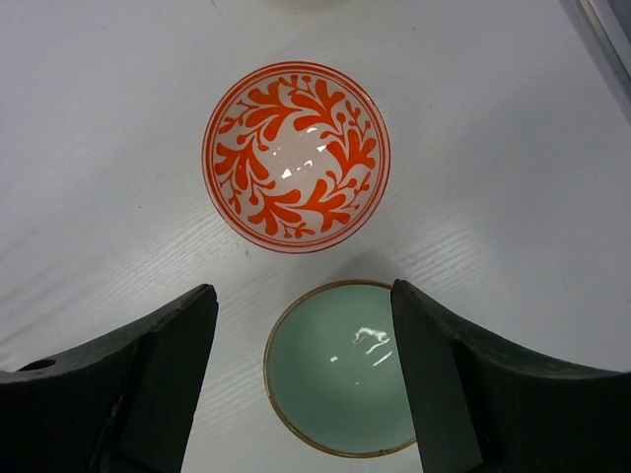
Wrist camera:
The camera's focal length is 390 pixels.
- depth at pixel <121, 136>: 0.29 meters
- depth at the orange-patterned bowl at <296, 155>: 0.28 meters
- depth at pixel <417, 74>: 0.28 meters
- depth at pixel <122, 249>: 0.30 meters
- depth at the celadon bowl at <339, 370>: 0.29 meters
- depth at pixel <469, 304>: 0.30 meters
